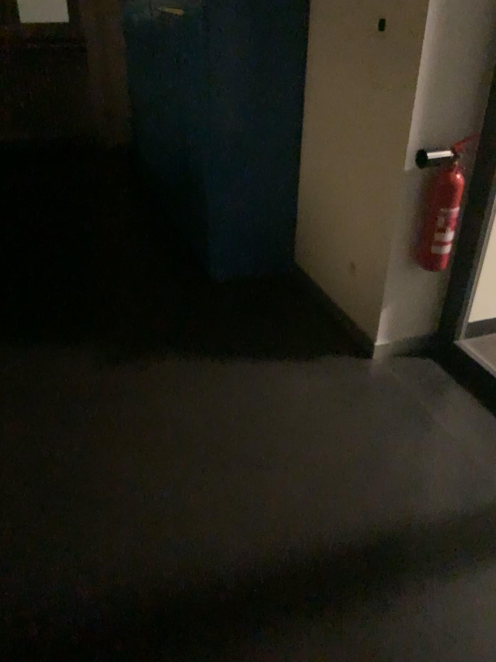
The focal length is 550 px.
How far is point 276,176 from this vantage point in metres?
2.95

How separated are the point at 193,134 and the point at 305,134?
0.60 meters

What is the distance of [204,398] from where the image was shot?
2.26 m

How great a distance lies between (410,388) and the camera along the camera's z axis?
2.31 meters

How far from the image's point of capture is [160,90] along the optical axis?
3.34 metres

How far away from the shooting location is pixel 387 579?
157cm

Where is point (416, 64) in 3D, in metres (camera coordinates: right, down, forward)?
(0.59, -0.90, 1.92)

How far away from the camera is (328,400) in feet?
7.36

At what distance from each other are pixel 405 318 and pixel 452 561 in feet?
3.74

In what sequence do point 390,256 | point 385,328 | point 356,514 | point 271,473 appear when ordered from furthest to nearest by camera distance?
point 385,328 → point 390,256 → point 271,473 → point 356,514

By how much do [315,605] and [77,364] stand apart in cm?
145

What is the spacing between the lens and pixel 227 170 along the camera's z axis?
2.83 meters

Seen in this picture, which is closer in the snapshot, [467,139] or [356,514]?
[356,514]

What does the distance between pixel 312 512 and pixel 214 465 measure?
38 cm

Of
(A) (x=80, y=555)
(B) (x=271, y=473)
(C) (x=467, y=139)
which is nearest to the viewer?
(A) (x=80, y=555)

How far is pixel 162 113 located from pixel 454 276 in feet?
6.66

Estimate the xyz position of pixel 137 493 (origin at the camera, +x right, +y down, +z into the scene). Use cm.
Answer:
(-36, 56, 182)

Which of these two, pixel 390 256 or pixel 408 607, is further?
pixel 390 256

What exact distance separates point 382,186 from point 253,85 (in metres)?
0.90

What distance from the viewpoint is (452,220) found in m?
2.26

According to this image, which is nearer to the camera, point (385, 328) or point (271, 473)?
point (271, 473)

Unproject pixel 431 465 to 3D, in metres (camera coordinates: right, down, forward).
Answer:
(0.64, 0.49, 1.93)

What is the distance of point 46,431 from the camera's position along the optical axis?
6.79 ft
